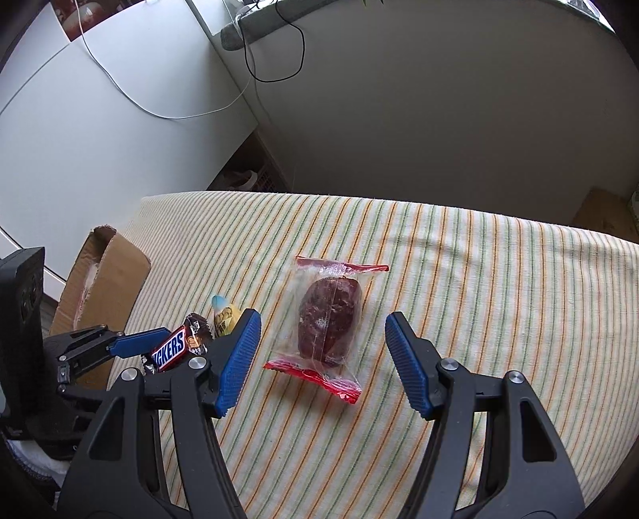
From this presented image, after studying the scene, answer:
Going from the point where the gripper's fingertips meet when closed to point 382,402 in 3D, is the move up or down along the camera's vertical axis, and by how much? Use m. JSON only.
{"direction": "down", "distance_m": 0.045}

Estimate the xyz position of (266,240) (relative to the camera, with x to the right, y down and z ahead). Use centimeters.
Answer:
(-4.4, -1.0, 19.8)

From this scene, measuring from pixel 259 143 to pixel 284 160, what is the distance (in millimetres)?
97

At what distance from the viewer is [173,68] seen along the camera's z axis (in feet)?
1.176

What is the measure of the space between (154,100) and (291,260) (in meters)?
0.496

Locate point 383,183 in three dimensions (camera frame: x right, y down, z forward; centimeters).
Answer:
(17.6, -19.2, 65.6)

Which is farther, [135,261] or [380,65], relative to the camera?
[380,65]

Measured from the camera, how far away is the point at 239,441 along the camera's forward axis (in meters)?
0.118

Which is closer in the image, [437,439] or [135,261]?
[437,439]

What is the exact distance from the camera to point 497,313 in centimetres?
11.2

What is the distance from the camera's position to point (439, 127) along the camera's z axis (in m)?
0.434

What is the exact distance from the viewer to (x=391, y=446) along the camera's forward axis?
0.096m

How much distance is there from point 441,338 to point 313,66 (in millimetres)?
547

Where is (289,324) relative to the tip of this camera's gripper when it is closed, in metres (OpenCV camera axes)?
(-0.021, 0.011, 0.025)

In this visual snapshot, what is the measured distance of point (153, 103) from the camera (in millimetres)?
356

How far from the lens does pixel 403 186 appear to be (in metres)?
0.630

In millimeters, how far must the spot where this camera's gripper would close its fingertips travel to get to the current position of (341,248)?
58

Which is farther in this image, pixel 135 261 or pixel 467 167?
pixel 467 167

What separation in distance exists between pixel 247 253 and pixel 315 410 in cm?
13.2

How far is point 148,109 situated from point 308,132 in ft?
1.341

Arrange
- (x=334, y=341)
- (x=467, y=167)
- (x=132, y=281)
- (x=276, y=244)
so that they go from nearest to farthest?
1. (x=334, y=341)
2. (x=276, y=244)
3. (x=132, y=281)
4. (x=467, y=167)

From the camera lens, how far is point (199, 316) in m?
0.171

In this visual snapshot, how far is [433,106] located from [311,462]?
0.565 metres

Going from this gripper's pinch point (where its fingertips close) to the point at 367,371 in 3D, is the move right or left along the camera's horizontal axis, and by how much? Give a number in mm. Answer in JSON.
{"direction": "right", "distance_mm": 25}

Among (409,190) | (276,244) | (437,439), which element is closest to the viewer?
(437,439)

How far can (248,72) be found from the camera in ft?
1.556

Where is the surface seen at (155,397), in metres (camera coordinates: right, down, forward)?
(-0.055, 0.049, 0.057)
